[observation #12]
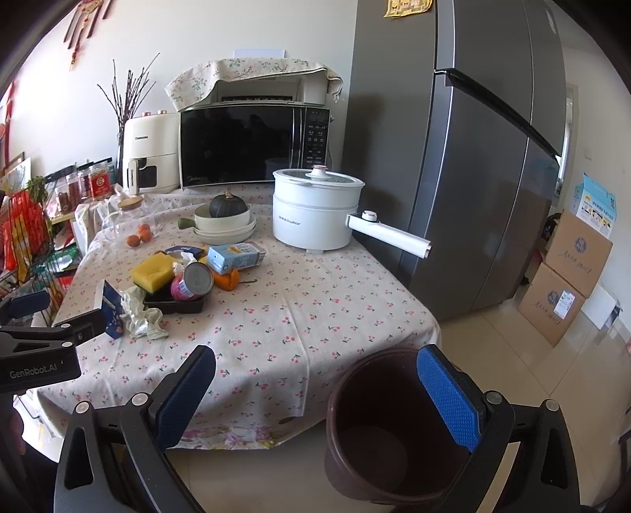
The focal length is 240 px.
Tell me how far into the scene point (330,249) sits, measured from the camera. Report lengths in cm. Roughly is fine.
around 60 centimeters

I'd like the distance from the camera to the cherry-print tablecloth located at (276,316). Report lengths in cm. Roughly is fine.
around 39 centimeters

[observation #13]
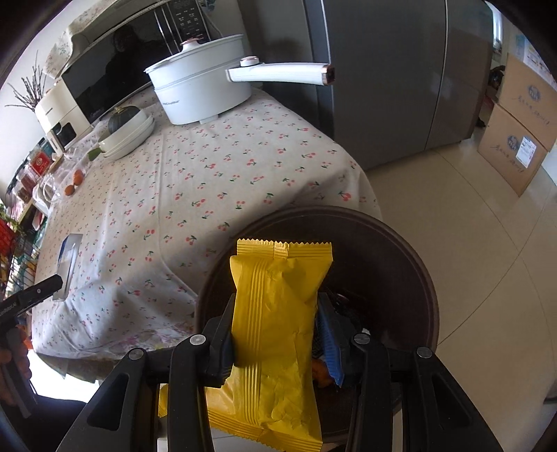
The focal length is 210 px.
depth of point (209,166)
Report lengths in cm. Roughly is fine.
around 29 centimeters

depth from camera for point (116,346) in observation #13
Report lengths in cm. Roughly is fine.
around 30 centimeters

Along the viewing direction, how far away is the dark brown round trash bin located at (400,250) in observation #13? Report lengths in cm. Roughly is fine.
around 21 centimeters

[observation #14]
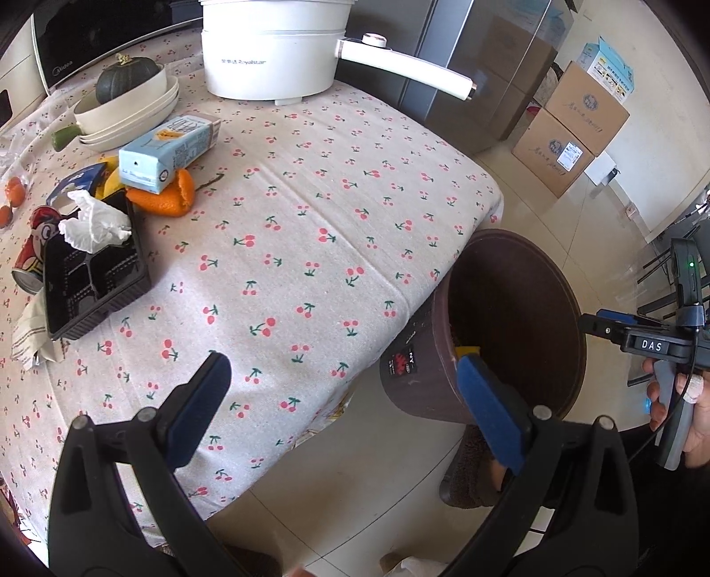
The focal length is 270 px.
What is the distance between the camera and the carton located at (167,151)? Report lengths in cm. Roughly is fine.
around 17 centimeters

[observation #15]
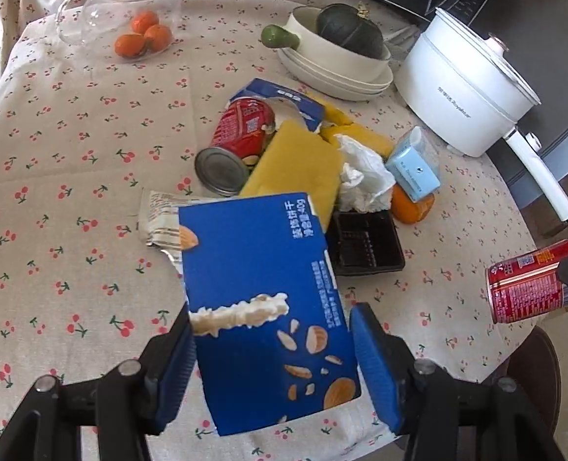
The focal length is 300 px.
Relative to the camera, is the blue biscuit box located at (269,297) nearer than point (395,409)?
no

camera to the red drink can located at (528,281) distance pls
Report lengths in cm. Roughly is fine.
around 17 centimeters

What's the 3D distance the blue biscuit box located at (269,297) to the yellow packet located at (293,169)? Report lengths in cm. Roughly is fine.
around 12 centimeters

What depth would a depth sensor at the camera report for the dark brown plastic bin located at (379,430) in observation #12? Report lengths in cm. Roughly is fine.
around 50 centimeters

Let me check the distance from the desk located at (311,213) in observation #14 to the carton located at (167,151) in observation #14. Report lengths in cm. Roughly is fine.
around 14 centimeters

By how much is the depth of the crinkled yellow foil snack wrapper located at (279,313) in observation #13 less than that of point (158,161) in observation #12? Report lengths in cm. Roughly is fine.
52 centimeters

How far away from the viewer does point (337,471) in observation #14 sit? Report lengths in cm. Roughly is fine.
around 39 centimeters

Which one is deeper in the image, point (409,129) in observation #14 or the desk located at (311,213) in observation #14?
point (409,129) in observation #14

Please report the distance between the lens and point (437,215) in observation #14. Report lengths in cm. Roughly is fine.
around 26 centimeters

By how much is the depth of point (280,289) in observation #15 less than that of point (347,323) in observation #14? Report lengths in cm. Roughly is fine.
8 centimeters

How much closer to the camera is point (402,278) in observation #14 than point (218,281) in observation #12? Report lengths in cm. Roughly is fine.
21 centimeters

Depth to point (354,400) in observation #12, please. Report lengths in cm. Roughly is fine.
around 40 centimeters

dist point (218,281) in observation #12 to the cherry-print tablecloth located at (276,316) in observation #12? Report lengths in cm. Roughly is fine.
around 13 centimeters

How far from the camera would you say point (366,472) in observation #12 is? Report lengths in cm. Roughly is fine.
around 41 centimeters

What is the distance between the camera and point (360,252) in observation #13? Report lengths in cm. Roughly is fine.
around 27 centimeters

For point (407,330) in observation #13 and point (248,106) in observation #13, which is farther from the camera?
point (248,106) in observation #13

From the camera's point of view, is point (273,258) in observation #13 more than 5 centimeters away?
yes

